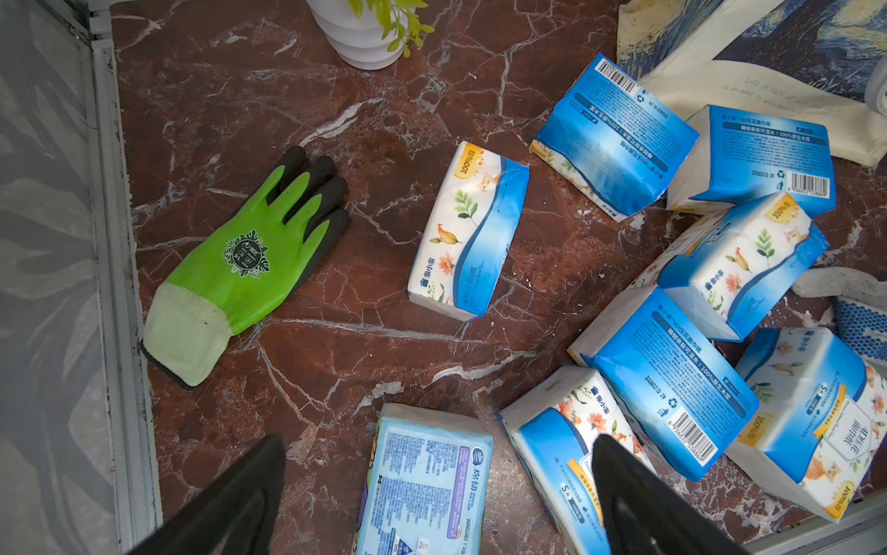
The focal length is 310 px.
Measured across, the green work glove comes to 9.2 cm.
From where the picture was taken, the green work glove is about 30.8 cm away.
